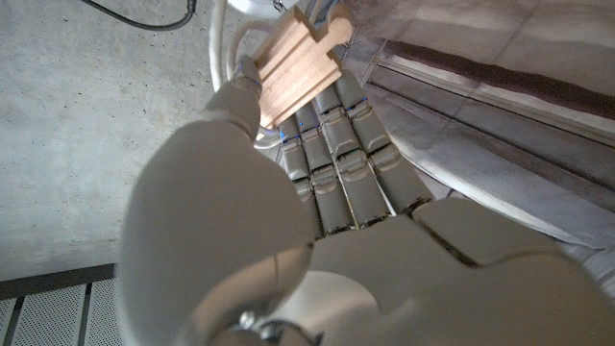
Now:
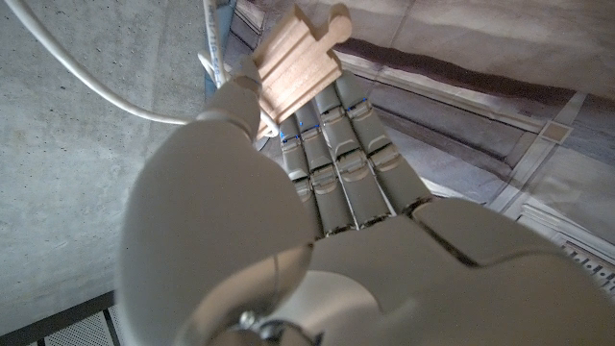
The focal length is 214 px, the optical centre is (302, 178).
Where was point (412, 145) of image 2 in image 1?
[506, 169]
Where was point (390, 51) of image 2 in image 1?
[491, 68]
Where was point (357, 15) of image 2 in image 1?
[456, 31]
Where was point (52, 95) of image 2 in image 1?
[185, 90]
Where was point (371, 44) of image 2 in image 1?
[469, 60]
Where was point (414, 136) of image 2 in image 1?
[510, 160]
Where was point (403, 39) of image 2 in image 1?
[510, 56]
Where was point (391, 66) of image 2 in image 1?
[490, 84]
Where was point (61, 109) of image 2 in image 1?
[188, 100]
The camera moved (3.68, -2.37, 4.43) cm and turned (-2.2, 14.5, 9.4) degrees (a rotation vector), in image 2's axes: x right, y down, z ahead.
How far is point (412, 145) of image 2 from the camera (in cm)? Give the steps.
Match in image 1: (506, 169)
Lens distortion: small
With the camera's turn undone = (506, 169) rotated by (2.2, -14.5, -9.4) degrees = (418, 139)
Parallax in x = 418 - 412 = 6 px, too small to triangulate
Estimated depth: about 42.9 cm
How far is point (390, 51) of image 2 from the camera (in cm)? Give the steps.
Match in image 1: (491, 68)
Lens distortion: small, but non-square pixels can throw off triangulation
Estimated depth: about 47.1 cm
